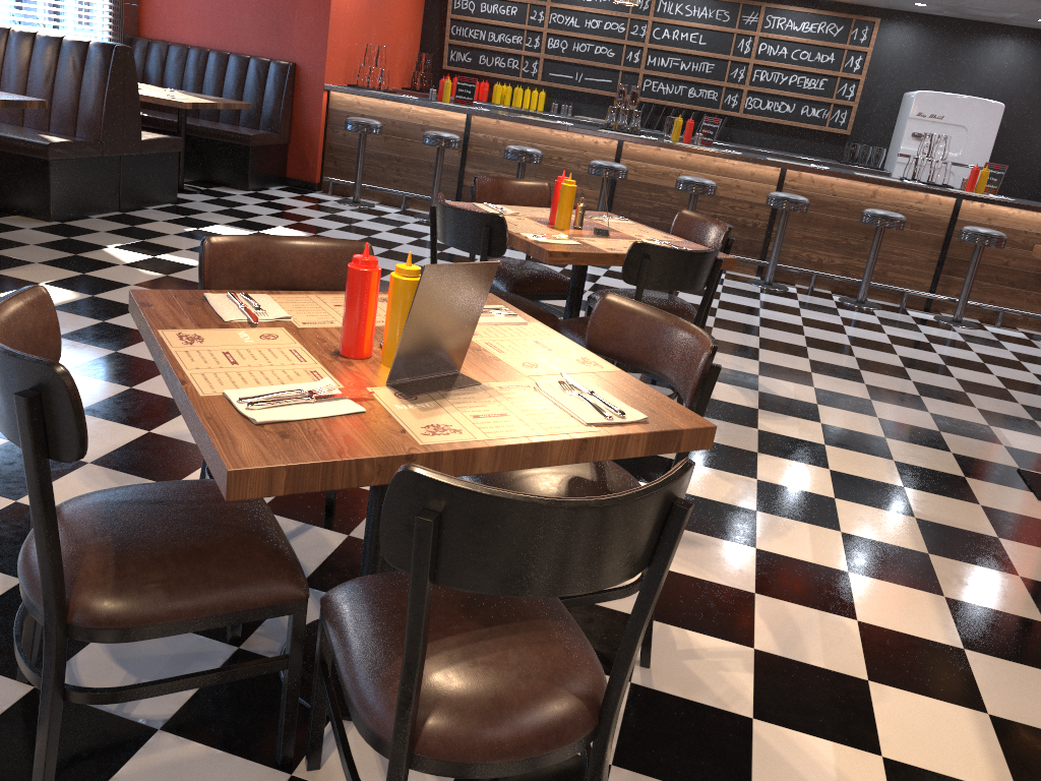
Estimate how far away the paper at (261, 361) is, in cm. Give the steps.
Edge pixels: (161, 331), (339, 392)
Physical size ≈ 36.8 cm
Apparent size = √((339 - 161)² + (392 - 331)²) = 188 px
Focal length ≈ 900 px
Distance from the camera = focal length × physical size / apparent size = 900 × 36.8 / 188 = 176.2 cm
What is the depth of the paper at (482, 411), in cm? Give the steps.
Edge pixels: (369, 389), (595, 429)
Physical size ≈ 43.0 cm
Apparent size = √((595 - 369)² + (429 - 389)²) = 230 px
Distance from the camera = focal length × physical size / apparent size = 900 × 43.0 / 230 = 168.3 cm
